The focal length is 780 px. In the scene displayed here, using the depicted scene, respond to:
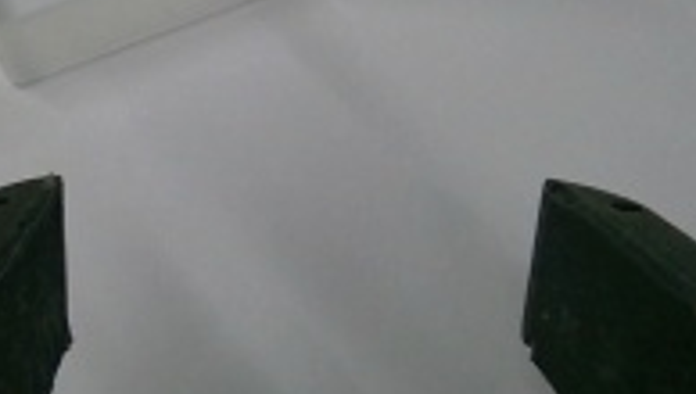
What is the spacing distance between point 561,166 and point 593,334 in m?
0.075

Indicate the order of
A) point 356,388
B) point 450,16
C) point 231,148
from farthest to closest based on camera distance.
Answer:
point 450,16 > point 231,148 > point 356,388

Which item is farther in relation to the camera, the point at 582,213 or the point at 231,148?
the point at 231,148

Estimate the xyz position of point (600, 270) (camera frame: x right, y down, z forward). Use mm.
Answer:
(27, 8, 92)

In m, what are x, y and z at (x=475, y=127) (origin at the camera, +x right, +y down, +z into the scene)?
(0.026, -0.015, 0.170)

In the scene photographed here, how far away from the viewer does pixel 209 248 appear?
0.151 metres

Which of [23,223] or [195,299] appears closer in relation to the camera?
[23,223]

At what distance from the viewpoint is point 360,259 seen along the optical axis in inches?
5.95

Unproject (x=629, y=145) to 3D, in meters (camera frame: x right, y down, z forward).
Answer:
(0.056, -0.011, 0.169)

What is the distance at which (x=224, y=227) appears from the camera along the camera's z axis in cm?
15.4

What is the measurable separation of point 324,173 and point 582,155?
52 mm

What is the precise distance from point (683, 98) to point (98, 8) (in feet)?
0.415

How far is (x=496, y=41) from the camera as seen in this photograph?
0.599 ft

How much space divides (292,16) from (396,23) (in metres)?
0.024

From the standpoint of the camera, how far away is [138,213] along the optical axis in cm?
15.4

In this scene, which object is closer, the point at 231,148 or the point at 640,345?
the point at 640,345

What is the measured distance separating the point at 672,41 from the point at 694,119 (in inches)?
0.86

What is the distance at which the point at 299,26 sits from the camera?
18.3 cm

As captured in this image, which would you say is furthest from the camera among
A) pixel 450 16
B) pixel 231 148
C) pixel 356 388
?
pixel 450 16

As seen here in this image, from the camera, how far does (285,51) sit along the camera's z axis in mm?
178

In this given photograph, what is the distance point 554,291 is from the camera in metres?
0.103

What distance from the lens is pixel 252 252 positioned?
5.94 inches

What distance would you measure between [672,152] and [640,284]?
9.2 cm
